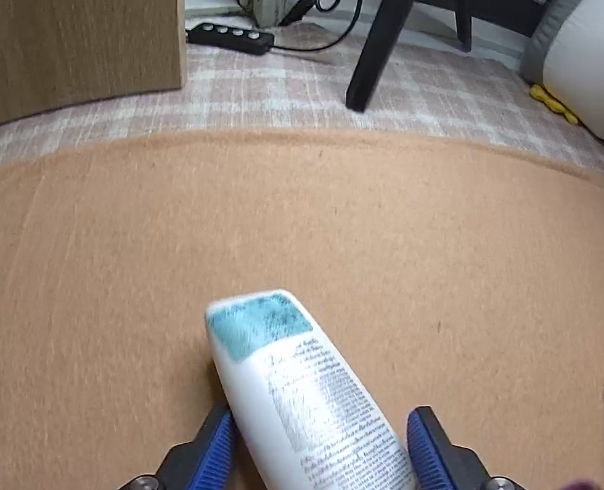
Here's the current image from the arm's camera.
Operator: Estimate depth: the white bottle near (320, 445). Roughly is fine. Don't use digits.
Robot: Eighty-six millimetres
Operator: Estimate depth: the surface at (421, 346). Roughly is fine. Don't use digits.
Robot: One hundred thirty-four millimetres
Operator: Estimate depth: the tan blanket near (12, 322). Roughly is fine. Don't use digits.
Robot: One hundred twenty-four millimetres
Operator: Estimate depth: the surface at (476, 1). Roughly is fine. Don't use digits.
Robot: Three hundred three millimetres
Operator: Estimate depth: the surface at (172, 34). Roughly is fine. Don't use digits.
Robot: Two hundred eight millimetres
Operator: Estimate depth: the surface at (513, 98). Roughly is fine. Don't use digits.
Robot: Two hundred sixty-three millimetres
